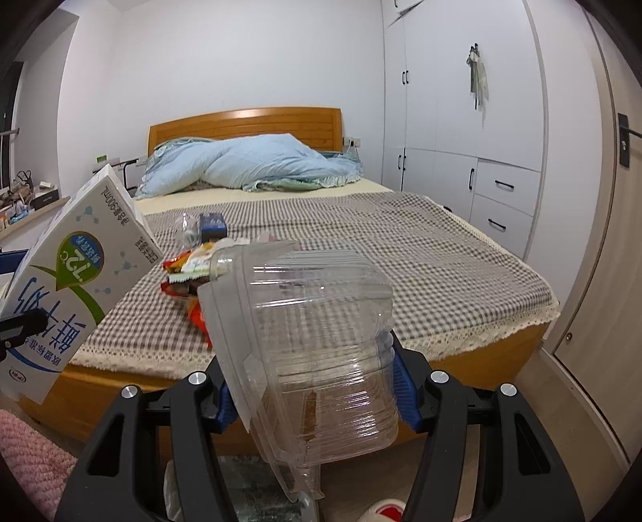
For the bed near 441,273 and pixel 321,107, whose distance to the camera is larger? pixel 321,107
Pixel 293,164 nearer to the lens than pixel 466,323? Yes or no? no
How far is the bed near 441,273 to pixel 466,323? approximately 0.152 m
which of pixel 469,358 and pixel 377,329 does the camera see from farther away pixel 469,358
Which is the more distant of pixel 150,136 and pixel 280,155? pixel 150,136
